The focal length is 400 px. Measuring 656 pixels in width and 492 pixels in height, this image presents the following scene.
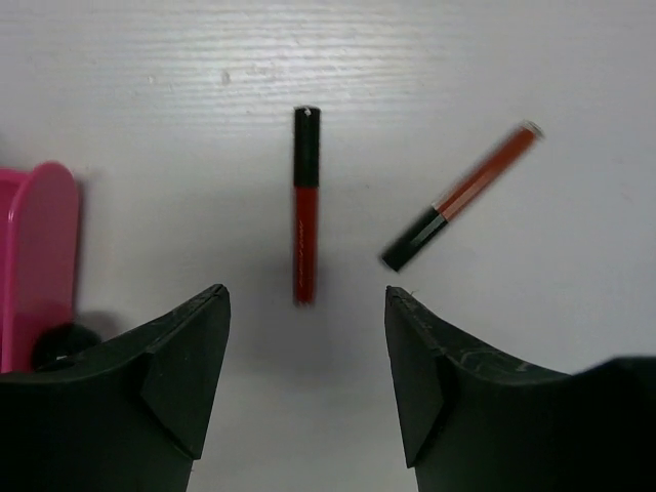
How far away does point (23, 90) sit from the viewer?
19.1cm

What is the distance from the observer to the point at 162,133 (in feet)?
0.661

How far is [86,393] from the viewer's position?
0.199 feet

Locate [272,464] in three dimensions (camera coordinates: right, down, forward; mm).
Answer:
(-31, 139, 258)

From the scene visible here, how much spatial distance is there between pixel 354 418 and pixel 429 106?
0.191 metres

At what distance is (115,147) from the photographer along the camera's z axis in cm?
20.1

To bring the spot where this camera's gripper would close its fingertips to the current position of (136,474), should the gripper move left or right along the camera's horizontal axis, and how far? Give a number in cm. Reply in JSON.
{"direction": "left", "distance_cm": 3.1}

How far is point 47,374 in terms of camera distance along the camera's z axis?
2.65 inches

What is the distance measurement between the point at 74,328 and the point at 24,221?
6.1cm

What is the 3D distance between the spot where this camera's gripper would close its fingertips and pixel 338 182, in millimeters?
85

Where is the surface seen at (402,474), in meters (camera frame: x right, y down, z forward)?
(0.055, 0.151, 0.269)

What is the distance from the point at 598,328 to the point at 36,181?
0.315 metres

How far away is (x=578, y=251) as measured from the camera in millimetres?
237

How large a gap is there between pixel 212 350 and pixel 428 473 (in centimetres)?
7.2

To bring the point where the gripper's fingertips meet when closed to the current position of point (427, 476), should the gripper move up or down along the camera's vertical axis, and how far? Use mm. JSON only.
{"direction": "down", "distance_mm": 34}

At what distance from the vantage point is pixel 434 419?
82mm

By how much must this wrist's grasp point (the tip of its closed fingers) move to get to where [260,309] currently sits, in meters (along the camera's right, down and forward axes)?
(-0.028, 0.017, 0.080)

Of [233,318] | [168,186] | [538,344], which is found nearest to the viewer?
[168,186]

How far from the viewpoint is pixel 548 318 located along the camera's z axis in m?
0.247

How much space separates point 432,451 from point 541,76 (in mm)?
205

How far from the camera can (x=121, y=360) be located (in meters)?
0.080

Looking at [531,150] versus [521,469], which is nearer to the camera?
[521,469]

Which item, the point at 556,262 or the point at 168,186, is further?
the point at 556,262

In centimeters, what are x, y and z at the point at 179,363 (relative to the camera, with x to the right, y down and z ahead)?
(-3.4, 2.8, 9.8)

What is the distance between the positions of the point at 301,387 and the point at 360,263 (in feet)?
0.280

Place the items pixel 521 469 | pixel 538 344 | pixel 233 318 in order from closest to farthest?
pixel 521 469 < pixel 233 318 < pixel 538 344

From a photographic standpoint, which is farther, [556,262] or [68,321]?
[556,262]
